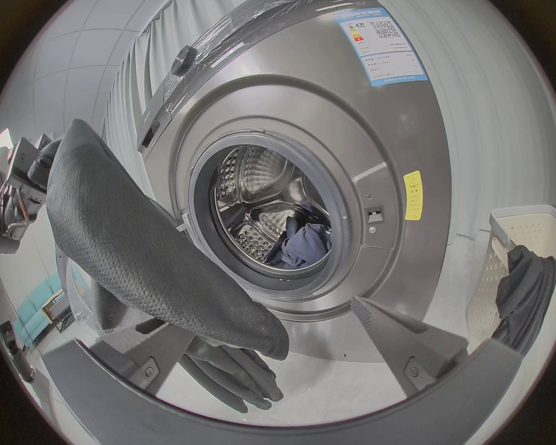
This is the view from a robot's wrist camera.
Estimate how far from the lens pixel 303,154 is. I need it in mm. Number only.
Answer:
169
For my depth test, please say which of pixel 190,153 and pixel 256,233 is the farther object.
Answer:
pixel 256,233
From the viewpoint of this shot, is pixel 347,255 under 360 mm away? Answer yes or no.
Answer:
Yes
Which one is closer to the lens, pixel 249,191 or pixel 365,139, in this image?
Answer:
pixel 365,139
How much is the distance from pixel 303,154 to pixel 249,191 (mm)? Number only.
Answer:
452
